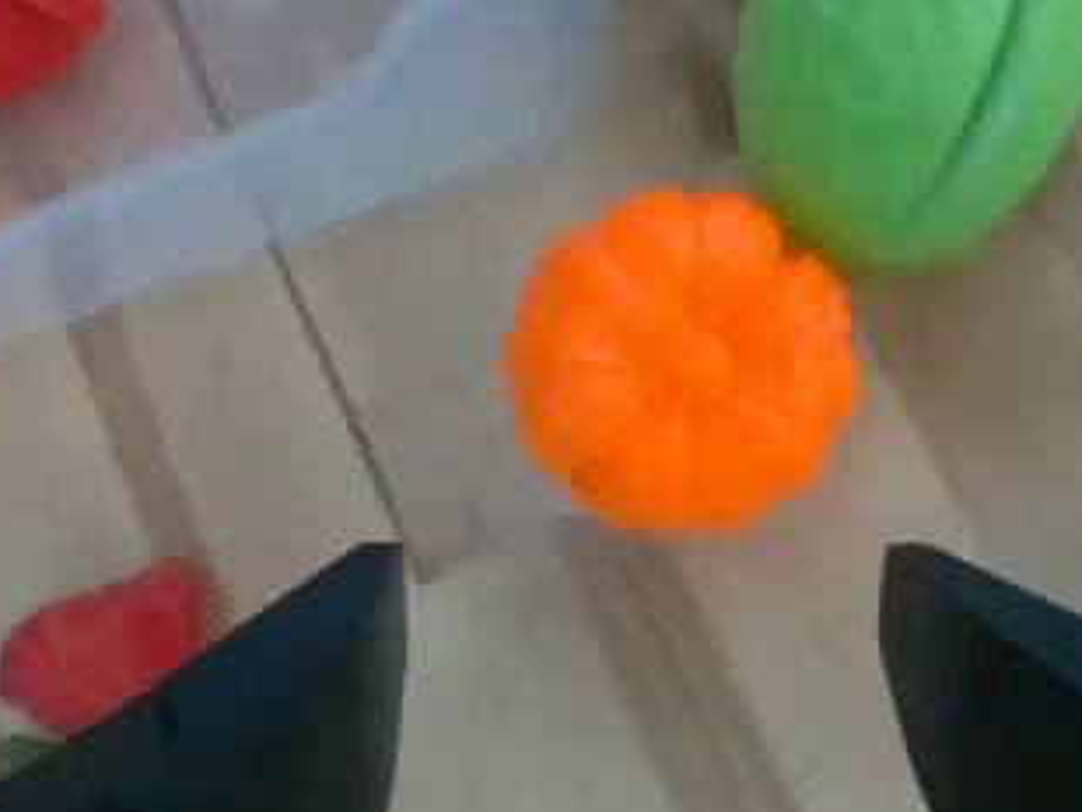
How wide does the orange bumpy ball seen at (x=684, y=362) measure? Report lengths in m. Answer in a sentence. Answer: From the image, the width of the orange bumpy ball seen at (x=684, y=362) is estimated at 0.050 meters.
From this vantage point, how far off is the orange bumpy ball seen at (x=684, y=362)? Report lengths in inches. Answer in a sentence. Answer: The orange bumpy ball seen at (x=684, y=362) appears at a camera distance of 6.2 inches.
